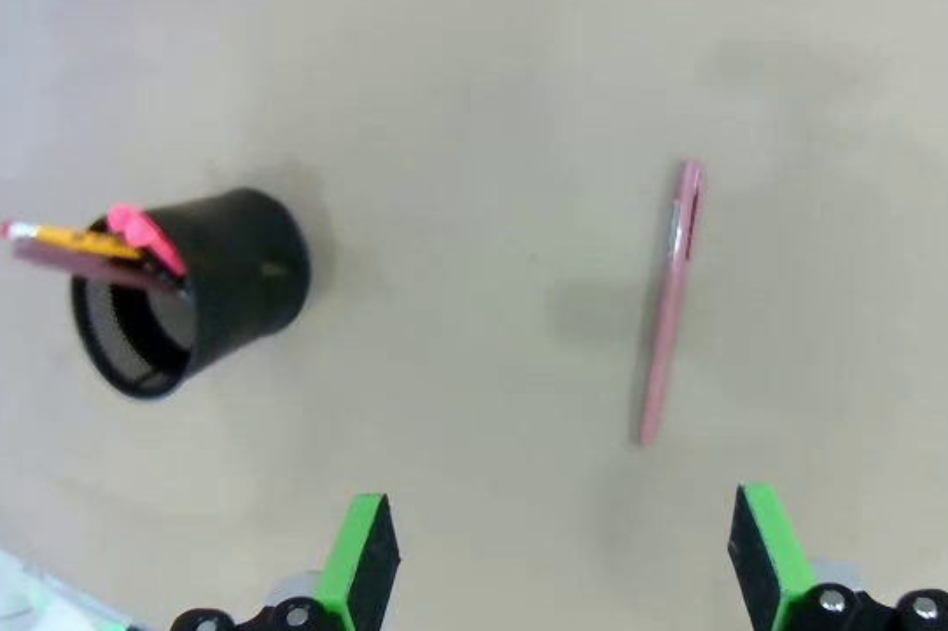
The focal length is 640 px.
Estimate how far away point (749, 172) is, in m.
0.279
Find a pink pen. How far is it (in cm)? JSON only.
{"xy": [688, 191], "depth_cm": 28.1}
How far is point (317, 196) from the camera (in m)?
0.309
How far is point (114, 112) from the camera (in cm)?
31.1
